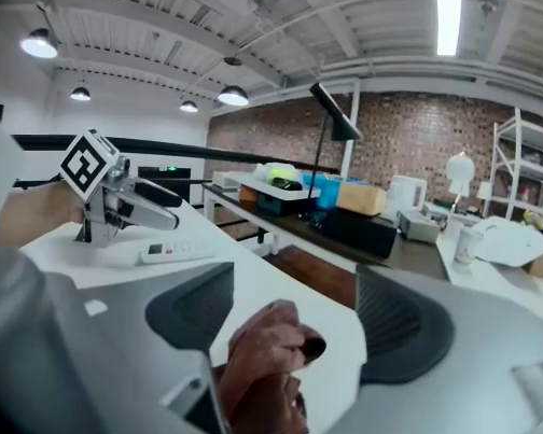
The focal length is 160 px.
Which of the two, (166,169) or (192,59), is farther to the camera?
(166,169)

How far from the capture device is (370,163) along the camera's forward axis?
2.08 m

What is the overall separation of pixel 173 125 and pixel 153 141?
17.134ft

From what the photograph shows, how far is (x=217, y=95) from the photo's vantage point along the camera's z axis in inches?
164.02

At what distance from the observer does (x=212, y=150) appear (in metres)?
1.02

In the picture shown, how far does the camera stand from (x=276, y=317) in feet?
0.45

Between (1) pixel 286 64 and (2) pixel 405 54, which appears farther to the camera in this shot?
(1) pixel 286 64

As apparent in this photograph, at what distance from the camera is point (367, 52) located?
1420 mm

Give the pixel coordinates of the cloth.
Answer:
[263,372]

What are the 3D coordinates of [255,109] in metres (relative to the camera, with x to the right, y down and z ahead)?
(-0.475, -2.777, 3.666)

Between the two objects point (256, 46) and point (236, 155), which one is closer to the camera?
point (236, 155)

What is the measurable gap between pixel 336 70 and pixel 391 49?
3.067ft

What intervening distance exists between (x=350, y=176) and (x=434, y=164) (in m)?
1.25

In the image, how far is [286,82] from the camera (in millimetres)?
2835

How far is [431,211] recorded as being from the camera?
1128 millimetres

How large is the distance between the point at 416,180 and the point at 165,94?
6.52m

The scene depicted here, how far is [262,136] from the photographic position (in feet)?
11.89

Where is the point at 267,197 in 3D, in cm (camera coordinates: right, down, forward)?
(-1.6, -7.6, 63.7)
